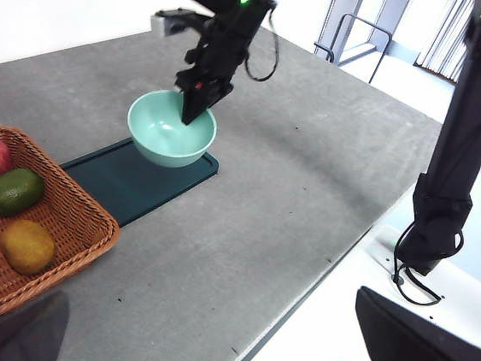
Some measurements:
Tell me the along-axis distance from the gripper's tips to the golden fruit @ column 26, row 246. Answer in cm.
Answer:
31.6cm along the approach axis.
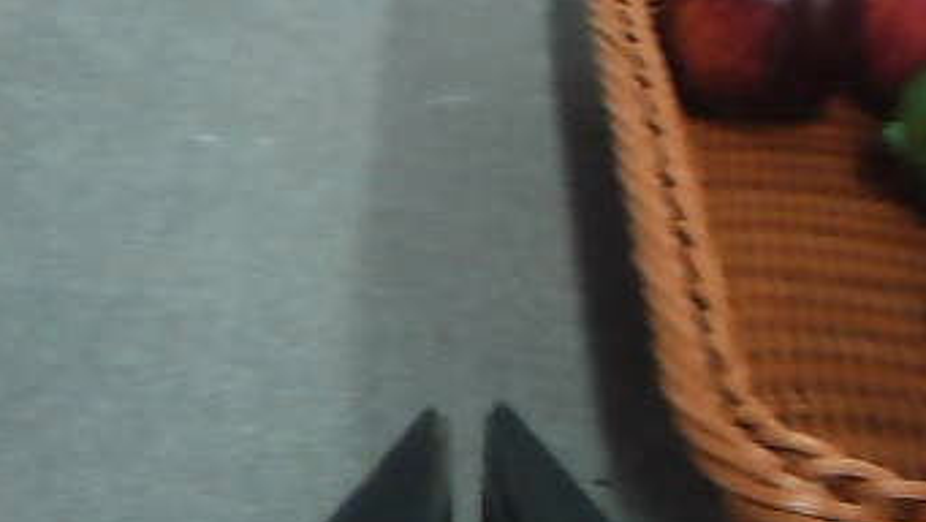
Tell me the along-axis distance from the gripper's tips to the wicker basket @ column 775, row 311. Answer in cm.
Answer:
17.9cm along the approach axis.
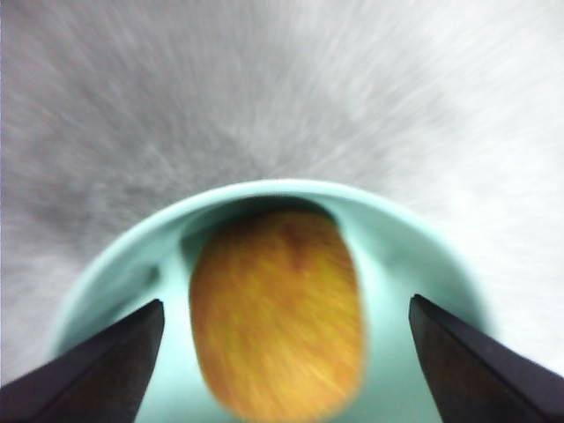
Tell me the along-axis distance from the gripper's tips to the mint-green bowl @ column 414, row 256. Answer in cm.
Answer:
3.5cm along the approach axis.
